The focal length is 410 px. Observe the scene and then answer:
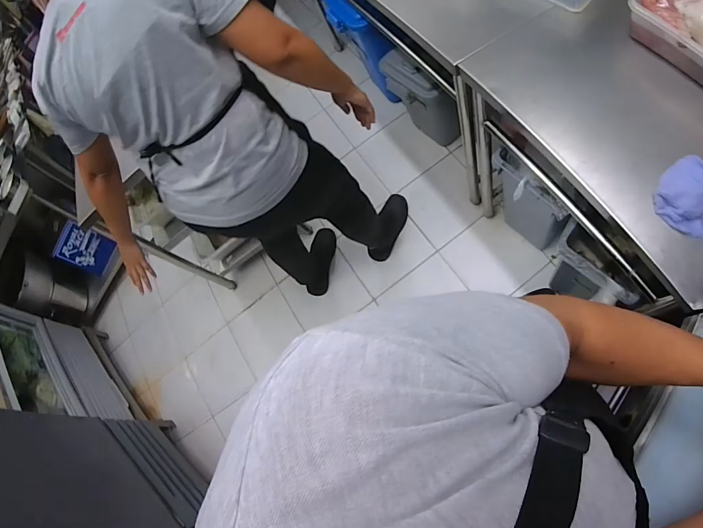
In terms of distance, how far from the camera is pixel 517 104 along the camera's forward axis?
71.2cm

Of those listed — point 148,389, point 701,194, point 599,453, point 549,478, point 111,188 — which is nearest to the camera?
point 549,478

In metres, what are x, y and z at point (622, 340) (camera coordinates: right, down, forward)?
(0.238, 0.077, 0.309)

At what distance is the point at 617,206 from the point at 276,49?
0.621m

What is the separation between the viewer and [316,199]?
1059 mm

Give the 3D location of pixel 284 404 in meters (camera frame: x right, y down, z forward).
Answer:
(-0.029, 0.057, 0.159)

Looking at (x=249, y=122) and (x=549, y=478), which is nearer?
(x=549, y=478)

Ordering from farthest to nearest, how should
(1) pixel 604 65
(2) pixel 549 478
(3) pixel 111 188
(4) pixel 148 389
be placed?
(4) pixel 148 389 → (3) pixel 111 188 → (1) pixel 604 65 → (2) pixel 549 478

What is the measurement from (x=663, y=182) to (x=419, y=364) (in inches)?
24.37

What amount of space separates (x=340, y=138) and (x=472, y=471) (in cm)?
182.7

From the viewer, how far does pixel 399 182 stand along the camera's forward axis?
65.97 inches

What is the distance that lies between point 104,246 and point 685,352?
227.3cm

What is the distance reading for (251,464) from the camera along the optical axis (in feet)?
0.491

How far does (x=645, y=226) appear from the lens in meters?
0.552

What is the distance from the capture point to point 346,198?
1.155 meters

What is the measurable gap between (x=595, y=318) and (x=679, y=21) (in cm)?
66.2

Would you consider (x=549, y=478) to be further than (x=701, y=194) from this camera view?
No

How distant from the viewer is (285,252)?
1.435 metres

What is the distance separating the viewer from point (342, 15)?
1316mm

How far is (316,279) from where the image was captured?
1.663 meters

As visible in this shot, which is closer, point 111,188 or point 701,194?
point 701,194

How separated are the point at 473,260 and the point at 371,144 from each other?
699 millimetres

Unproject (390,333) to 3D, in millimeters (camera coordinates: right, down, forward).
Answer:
(17, 32, 188)
